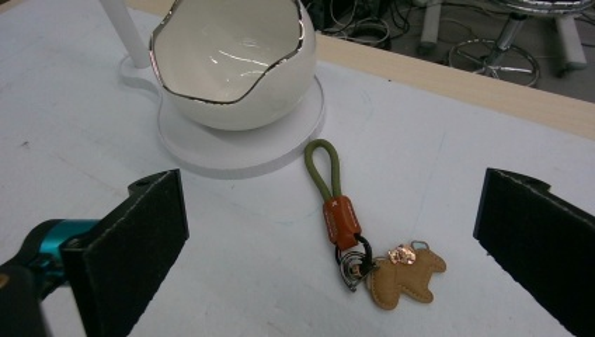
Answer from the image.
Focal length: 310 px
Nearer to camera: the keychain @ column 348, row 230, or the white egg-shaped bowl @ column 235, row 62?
the keychain

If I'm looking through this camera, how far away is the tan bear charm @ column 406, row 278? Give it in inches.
8.2 in

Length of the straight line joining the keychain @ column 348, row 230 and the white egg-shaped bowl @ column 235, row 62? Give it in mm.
201 mm

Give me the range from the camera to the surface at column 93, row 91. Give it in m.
0.349 m

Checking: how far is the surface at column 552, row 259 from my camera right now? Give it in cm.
6.9 cm

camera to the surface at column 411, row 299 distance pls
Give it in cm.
20.4 cm

